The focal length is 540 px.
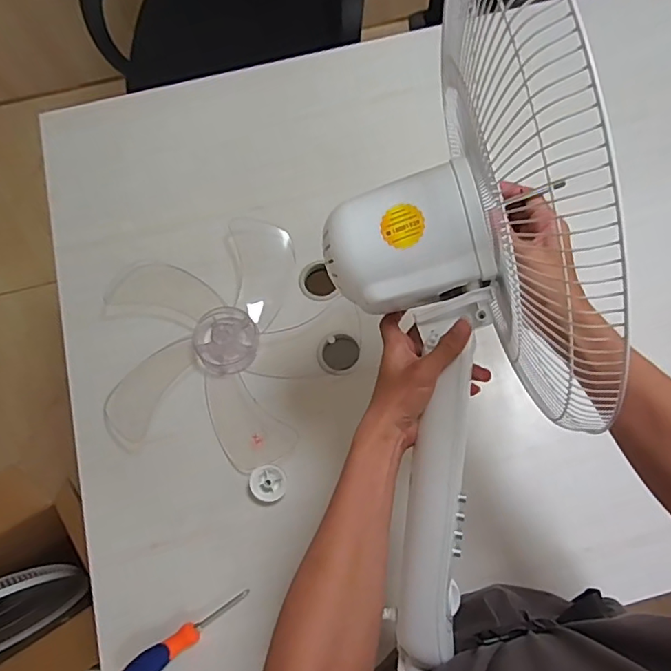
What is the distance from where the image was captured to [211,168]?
3.199 ft

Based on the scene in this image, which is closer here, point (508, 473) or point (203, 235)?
point (508, 473)

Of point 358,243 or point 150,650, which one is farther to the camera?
point 150,650

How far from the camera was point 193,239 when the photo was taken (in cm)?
90.4

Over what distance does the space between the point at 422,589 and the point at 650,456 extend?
0.774 feet

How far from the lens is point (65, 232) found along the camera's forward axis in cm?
90.4

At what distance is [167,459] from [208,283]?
0.28 meters

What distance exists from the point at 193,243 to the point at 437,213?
527 mm

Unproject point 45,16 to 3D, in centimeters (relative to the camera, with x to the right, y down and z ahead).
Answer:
(-78.1, -85.7, 165.1)

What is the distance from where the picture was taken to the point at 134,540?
0.72 m

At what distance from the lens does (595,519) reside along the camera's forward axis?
68.3cm

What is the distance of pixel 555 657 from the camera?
37.8 centimetres

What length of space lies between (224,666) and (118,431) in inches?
13.53

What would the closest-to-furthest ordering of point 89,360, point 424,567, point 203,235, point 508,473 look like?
point 424,567 → point 508,473 → point 89,360 → point 203,235

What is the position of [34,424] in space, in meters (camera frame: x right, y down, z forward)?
(-0.871, 0.272, 1.626)

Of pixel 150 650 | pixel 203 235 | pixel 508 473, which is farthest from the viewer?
pixel 203 235

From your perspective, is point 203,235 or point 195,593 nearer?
point 195,593

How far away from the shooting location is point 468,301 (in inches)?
19.42

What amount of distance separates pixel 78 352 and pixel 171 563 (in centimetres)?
33.6

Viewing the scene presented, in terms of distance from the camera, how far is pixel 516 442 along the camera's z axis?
74.1 centimetres

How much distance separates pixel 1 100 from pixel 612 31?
180.0 cm

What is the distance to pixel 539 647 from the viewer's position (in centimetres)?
40.6

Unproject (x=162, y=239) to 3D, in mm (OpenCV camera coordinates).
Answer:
(-272, -147, 911)
